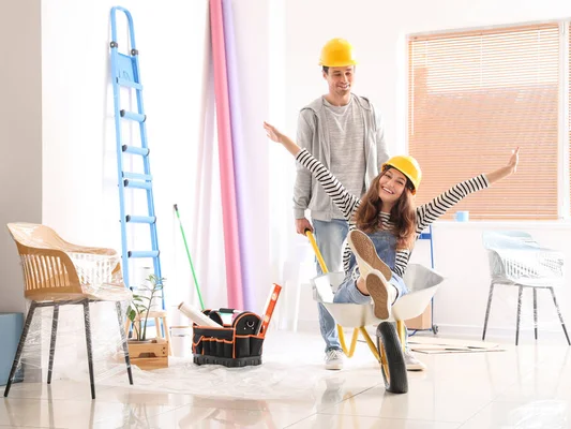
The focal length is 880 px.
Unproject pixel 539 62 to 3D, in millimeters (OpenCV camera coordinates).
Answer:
(1874, -1119, 6469)

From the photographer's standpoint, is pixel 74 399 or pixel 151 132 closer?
pixel 74 399

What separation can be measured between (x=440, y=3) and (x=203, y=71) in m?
1.87

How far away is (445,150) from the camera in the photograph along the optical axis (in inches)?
265

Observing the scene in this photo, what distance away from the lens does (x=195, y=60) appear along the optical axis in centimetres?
623

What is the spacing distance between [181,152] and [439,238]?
2036 millimetres

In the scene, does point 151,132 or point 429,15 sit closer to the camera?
point 151,132

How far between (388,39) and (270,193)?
59.8 inches

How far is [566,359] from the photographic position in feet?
16.0

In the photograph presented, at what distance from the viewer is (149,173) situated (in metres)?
5.34

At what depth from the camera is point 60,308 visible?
13.9 feet

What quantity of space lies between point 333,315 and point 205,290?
8.73ft

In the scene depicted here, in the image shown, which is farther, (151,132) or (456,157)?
(456,157)

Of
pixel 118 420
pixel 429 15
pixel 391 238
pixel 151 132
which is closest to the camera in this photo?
pixel 118 420

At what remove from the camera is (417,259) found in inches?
258

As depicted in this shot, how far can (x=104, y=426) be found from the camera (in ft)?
9.98

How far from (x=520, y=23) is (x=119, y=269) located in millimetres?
3902

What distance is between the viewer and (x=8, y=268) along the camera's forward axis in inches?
168

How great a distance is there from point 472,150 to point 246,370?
3.13 meters

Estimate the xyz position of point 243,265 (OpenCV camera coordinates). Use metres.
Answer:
(-0.31, 0.37, 6.43)

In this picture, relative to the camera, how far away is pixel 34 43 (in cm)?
427

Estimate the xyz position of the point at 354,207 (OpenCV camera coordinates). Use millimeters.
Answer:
(338, -34, 4316)

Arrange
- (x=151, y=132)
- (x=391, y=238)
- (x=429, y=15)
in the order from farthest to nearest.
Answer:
(x=429, y=15), (x=151, y=132), (x=391, y=238)
